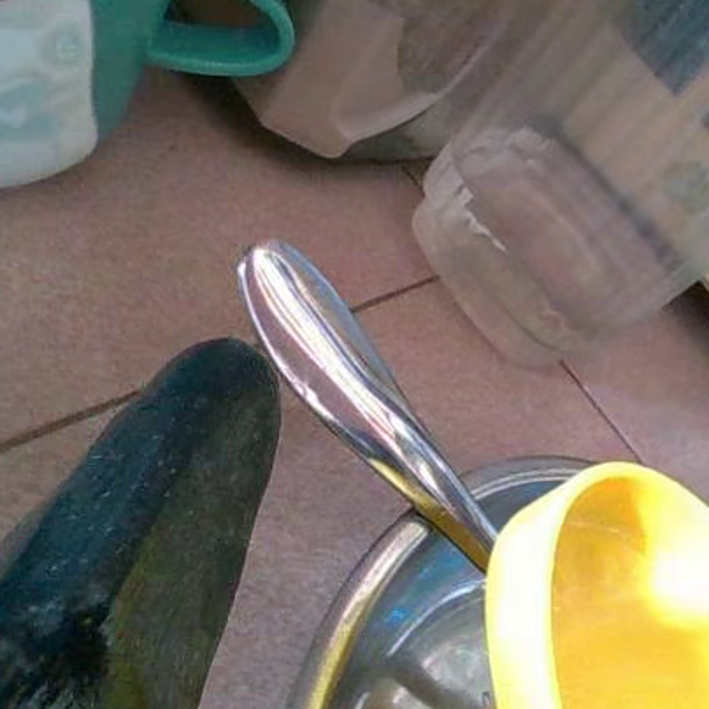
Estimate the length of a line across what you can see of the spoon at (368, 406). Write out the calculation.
Physical size ≈ 1.4 cm
Edge pixels: (331, 432), (397, 388)
Apparent size = √((397 − 331)² + (432 − 388)²) = 79 px
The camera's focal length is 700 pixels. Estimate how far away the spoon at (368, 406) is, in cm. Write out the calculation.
Distance from the camera = focal length × physical size ÷ apparent size = 700 × 1.4 ÷ 79 = 12.4 cm
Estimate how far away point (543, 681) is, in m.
0.089
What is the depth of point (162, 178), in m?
0.184
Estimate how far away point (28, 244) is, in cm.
15.1
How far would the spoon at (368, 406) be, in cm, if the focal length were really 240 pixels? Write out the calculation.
Distance from the camera = focal length × physical size ÷ apparent size = 240 × 1.4 ÷ 79 = 4.3 cm
